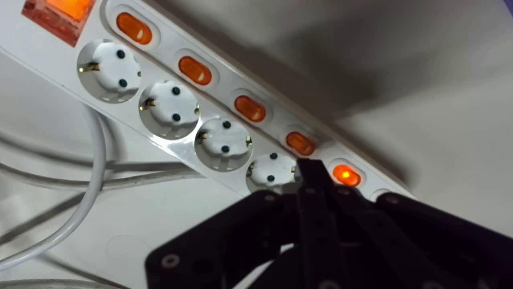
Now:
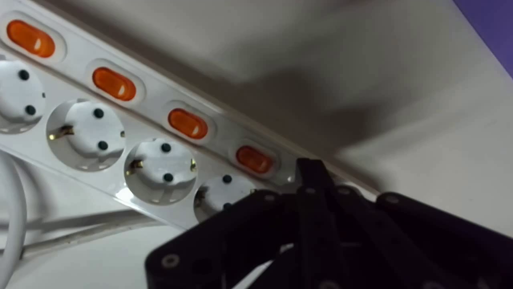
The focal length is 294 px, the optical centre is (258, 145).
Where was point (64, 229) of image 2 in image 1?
[131, 171]
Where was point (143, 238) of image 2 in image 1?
[193, 187]
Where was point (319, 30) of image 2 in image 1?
[368, 23]
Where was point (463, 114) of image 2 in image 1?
[494, 114]
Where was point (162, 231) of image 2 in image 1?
[208, 183]
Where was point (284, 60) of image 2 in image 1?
[332, 48]
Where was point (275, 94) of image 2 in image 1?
[320, 78]
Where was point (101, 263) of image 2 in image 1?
[157, 203]
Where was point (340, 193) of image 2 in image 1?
on the gripper
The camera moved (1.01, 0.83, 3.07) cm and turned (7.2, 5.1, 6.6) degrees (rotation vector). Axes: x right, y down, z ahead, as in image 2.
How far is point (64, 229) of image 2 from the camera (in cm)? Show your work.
Same point in image 1: (131, 171)
Lens distortion: small
Without the rotation = (131, 171) rotated by (-7.2, -5.1, -6.6) degrees = (102, 228)
Shift in x = 102 - 64 = 38 px
Pixels from centre = 102 - 258 = -156 px
Depth = (focal length × move right - pixels from centre × move ahead) / shift = (294 × 1.01 - (-156) × 3.07) / 38 = (296.94 - (-478.92)) / 38 = 775.86 / 38 = 20.4 cm
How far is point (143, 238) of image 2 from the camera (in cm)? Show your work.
Same point in image 1: (193, 187)
Lens distortion: small
Without the rotation = (193, 187) rotated by (-7.2, -5.1, -6.6) degrees = (170, 236)
Shift in x = 170 - 143 = 27 px
Pixels from centre = 170 - 258 = -88 px
Depth = (focal length × move right - pixels from centre × move ahead) / shift = (294 × 1.01 - (-88) × 3.07) / 27 = (296.94 - (-270.16)) / 27 = 567.1 / 27 = 21.0 cm
